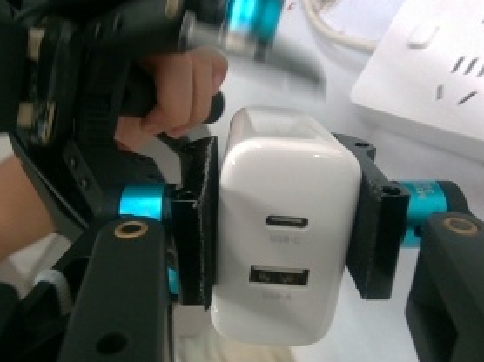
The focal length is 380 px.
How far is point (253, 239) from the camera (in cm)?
9.2
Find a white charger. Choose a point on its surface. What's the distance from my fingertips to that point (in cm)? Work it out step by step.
Where the fingertips would meet: pixel (273, 209), depth ≈ 11.2 cm
White charger: pixel (291, 173), depth ≈ 8.6 cm
Forward = object depth - fingertip depth = 8.6 - 11.2 = -2.6 cm
Right of the fingertips ≈ 0.2 cm
Down from the fingertips ≈ -1.0 cm
Straight-line distance = sqrt(forward^2 + right^2 + down^2) = sqrt((-2.6)^2 + 0.2^2 + (-1.0)^2) = 2.8 cm
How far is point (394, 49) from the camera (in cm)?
20.4
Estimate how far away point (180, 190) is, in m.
0.089
